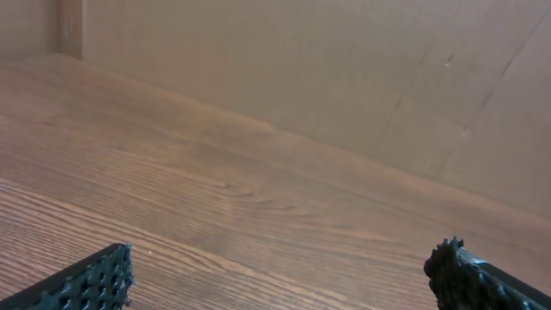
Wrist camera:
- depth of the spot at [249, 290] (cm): 27.4
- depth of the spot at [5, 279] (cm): 22.1
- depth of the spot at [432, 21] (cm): 51.0
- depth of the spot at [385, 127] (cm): 59.8
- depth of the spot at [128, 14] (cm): 57.2
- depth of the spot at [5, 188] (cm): 29.1
